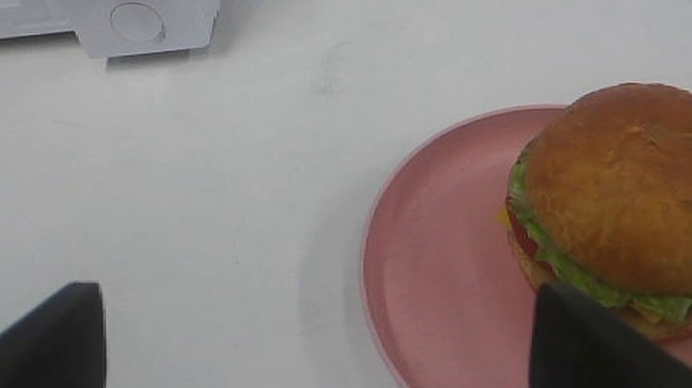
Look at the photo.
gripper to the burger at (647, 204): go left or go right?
Right
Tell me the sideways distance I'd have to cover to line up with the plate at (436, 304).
Right 66 millimeters
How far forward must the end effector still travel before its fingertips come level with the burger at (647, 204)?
169 millimeters
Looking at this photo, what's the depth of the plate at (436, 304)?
381 millimeters
